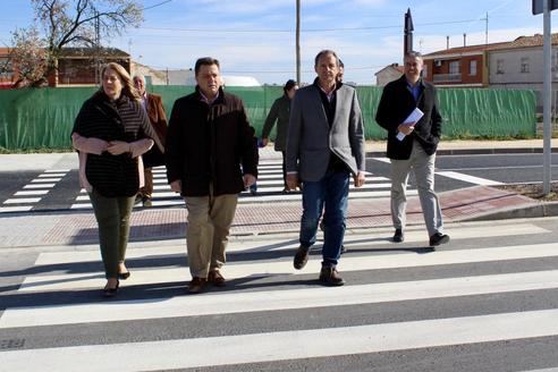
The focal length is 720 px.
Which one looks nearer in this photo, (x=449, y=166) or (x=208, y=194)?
(x=208, y=194)

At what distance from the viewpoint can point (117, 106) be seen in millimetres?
5701

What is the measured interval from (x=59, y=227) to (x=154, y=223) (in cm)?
116

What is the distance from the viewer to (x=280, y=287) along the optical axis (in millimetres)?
5987

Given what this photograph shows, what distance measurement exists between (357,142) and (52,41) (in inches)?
790

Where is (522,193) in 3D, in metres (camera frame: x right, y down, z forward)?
(3.47, 0.10, 10.12)

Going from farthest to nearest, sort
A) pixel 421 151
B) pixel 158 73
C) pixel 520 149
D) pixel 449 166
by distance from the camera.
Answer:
pixel 158 73 > pixel 520 149 > pixel 449 166 > pixel 421 151

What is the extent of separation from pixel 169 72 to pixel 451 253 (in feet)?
175

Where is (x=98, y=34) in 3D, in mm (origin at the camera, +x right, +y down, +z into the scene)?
(-6254, -5239, 25121)

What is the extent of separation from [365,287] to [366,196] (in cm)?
566

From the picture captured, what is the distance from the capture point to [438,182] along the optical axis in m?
13.3

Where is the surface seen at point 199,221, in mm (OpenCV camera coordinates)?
(-646, 289, 5827)

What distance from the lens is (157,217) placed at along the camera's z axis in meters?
9.53

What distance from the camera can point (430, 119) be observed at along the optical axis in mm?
7311

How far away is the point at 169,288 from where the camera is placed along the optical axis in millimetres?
6025

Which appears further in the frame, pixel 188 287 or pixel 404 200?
pixel 404 200

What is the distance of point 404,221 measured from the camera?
7686 mm

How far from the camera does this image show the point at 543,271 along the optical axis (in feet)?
20.6

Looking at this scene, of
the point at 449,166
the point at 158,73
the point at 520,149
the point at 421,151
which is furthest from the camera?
the point at 158,73

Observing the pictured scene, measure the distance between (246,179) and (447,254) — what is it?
2346mm

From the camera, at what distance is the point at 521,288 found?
578cm

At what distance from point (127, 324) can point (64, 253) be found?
8.71 ft
